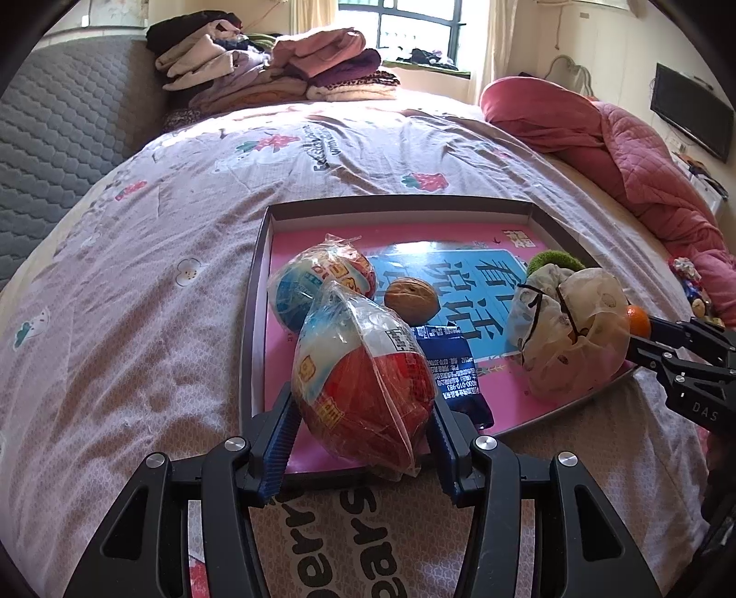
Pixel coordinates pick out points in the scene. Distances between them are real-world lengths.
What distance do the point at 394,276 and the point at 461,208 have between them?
0.424 ft

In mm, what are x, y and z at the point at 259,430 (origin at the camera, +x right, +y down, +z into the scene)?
(-32, 35, 79)

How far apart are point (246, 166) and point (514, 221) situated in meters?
0.377

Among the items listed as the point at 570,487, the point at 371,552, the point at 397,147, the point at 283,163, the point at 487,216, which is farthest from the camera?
the point at 397,147

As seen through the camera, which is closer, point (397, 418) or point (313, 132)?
point (397, 418)

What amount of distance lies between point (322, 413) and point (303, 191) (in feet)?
0.991

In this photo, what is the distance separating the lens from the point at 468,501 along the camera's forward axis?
0.059 metres

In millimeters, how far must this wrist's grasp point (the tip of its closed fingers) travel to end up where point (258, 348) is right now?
70

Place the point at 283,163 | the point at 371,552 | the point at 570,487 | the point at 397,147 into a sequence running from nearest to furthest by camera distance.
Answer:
1. the point at 570,487
2. the point at 371,552
3. the point at 283,163
4. the point at 397,147

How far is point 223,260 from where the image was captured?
226 millimetres

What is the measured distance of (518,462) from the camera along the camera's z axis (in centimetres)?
6.2

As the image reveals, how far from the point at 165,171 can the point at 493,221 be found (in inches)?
20.83

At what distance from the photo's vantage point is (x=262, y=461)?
2.65 inches

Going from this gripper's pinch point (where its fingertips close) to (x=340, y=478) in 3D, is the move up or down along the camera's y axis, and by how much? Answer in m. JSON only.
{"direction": "down", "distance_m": 0.036}

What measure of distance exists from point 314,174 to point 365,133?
221 mm

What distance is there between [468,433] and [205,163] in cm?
51.2

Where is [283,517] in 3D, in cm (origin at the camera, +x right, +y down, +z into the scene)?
(-4.0, 10.0, 11.0)

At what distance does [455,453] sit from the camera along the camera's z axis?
0.070 metres

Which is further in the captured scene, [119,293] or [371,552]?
[119,293]

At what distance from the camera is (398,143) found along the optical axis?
451 mm

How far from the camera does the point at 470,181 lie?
36.7 centimetres

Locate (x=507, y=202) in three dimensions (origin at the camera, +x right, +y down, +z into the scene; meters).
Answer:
(0.166, -0.131, 0.280)

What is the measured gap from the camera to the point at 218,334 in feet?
0.584

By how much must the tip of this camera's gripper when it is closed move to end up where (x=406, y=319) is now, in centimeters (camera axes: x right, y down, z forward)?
(2.6, -3.3, 4.3)

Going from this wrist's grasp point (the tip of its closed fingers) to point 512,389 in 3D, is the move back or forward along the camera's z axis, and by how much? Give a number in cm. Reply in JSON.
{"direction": "forward", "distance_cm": 2.5}

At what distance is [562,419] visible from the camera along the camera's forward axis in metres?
0.141

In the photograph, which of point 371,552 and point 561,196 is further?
point 561,196
